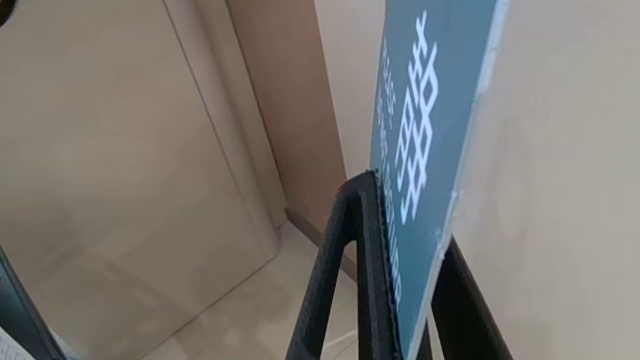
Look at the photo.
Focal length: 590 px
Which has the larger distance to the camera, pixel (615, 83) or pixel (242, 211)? Pixel (242, 211).
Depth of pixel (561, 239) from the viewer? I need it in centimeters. Around 49.4 cm.
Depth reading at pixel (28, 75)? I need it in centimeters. Around 72.2 cm.
